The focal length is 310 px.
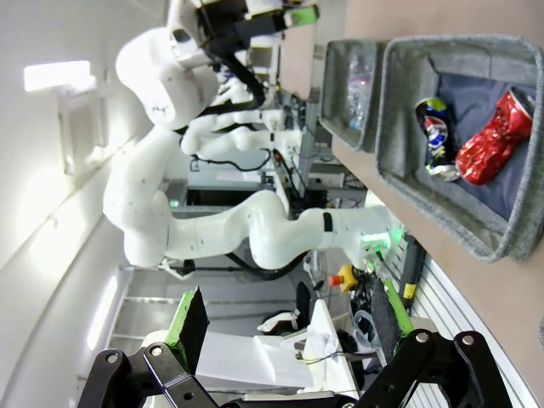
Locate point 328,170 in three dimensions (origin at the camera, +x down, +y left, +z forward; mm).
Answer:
(-324, -459, 2426)

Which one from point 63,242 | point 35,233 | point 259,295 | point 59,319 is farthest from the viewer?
point 259,295

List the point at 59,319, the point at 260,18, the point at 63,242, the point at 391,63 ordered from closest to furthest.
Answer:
the point at 260,18 → the point at 391,63 → the point at 59,319 → the point at 63,242

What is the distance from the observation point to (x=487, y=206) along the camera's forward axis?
32.6cm

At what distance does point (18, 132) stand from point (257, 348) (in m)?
1.968

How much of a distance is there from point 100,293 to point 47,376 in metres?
1.234

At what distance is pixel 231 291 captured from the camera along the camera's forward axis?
396.4cm

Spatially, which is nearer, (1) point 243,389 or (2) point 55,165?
(1) point 243,389

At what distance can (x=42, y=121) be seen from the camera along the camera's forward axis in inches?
70.68

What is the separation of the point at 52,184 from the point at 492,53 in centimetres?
261.9

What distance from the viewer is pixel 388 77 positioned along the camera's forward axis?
0.422 metres

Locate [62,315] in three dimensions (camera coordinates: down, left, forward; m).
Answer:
(0.834, 1.662, 2.001)

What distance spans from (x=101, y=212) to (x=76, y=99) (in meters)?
1.191

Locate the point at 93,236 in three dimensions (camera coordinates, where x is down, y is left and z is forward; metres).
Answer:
(0.249, 1.744, 2.719)

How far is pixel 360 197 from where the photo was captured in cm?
212.4

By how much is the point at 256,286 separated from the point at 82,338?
238.4cm

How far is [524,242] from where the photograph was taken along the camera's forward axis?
236 mm

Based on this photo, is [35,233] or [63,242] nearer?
[35,233]

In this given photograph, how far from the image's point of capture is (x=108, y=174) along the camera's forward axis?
10.101 ft

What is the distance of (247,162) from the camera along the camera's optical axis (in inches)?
88.41

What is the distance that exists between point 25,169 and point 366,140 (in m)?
2.159

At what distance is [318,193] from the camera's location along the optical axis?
2.044 meters

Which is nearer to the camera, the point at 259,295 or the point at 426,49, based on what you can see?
the point at 426,49
